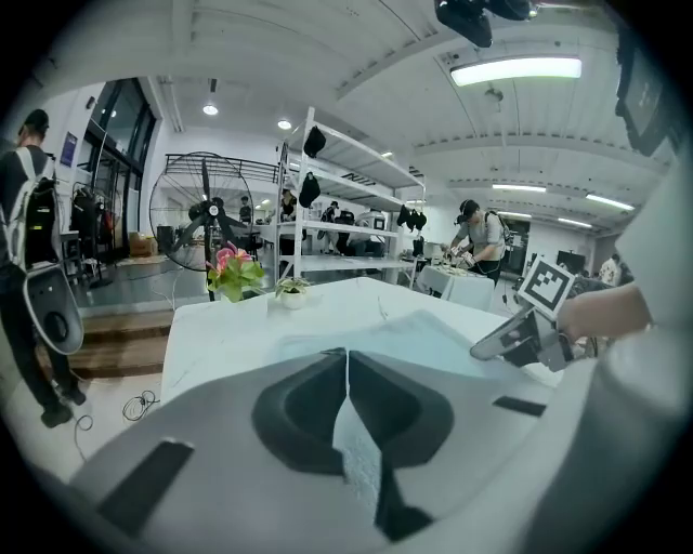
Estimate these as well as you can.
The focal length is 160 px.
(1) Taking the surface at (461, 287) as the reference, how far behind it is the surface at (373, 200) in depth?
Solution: 52.1 cm
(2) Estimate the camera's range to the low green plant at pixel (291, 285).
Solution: 35.2 cm
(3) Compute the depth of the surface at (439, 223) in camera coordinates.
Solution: 533.2 cm
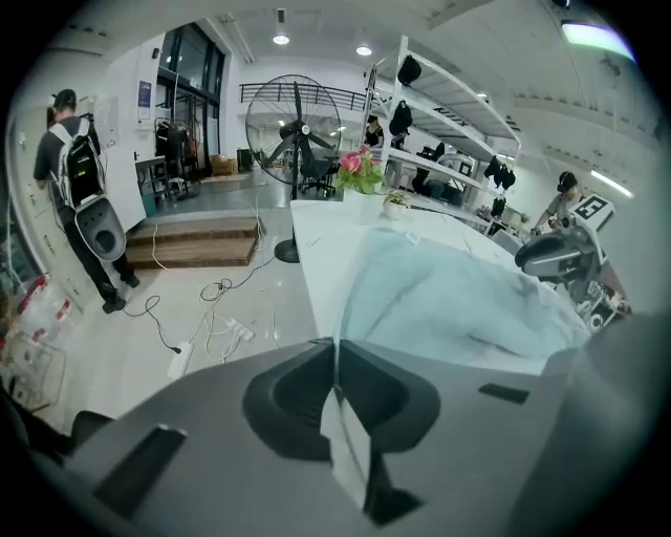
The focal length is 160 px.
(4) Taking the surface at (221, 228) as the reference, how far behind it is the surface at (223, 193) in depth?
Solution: 77.8 cm
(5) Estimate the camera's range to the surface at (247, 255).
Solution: 129.2 cm
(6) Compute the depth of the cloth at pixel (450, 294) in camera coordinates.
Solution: 17.3 cm
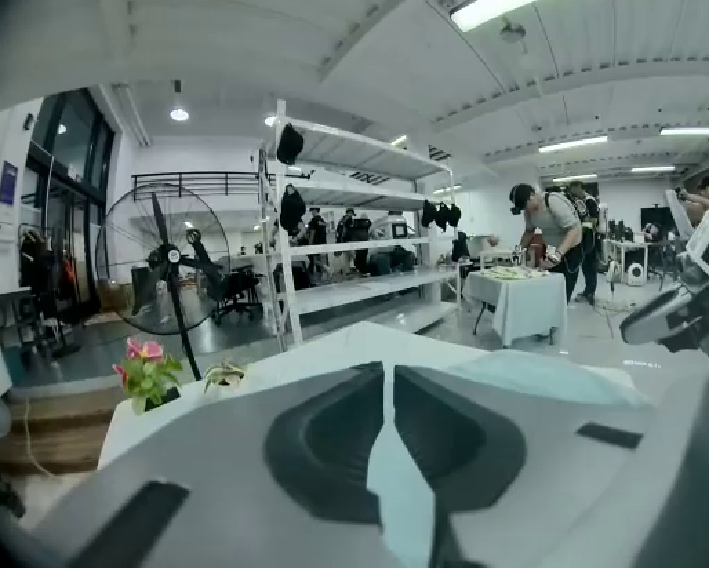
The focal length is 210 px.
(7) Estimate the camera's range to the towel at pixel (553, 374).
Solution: 25.9 cm
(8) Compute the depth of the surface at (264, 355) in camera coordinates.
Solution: 175.0 cm
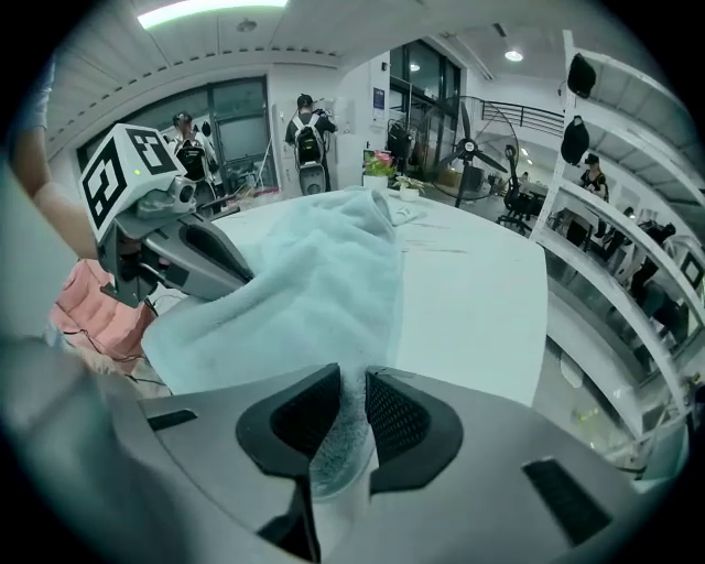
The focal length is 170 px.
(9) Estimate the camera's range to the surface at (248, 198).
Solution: 218.1 cm
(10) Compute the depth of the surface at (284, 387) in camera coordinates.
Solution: 7.2 cm
